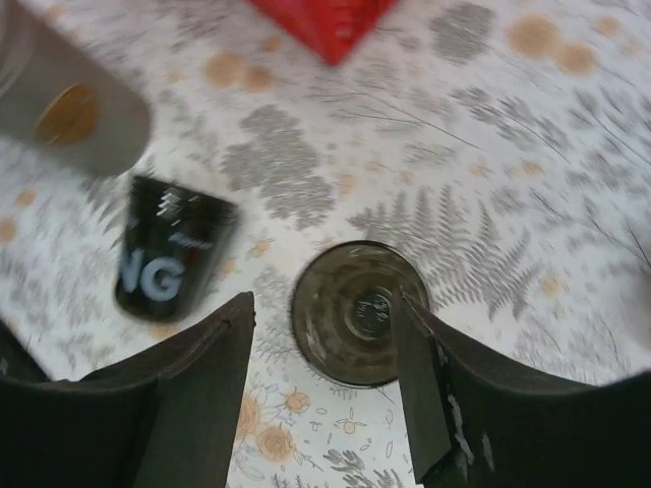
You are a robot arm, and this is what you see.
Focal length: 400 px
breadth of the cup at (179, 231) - 0.07 meters
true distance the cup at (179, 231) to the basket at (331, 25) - 0.20 meters
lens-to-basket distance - 0.31 meters
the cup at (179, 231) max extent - 0.11 meters
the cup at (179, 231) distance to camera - 0.30 meters
